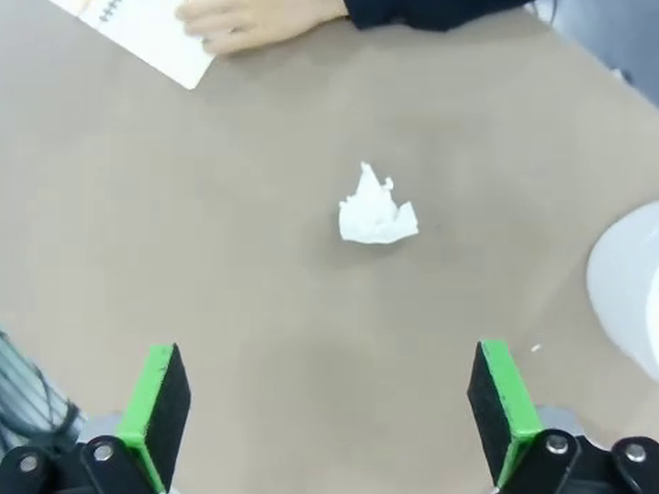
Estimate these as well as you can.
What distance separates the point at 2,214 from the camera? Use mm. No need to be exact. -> about 504 mm
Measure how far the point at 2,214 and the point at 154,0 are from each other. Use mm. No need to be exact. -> about 295 mm
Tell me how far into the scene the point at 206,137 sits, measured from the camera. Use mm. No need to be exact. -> about 450 mm
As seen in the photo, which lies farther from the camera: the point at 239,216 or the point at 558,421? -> the point at 239,216
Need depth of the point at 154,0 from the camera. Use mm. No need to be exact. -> about 445 mm
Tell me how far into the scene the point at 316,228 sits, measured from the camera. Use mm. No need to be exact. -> about 441 mm
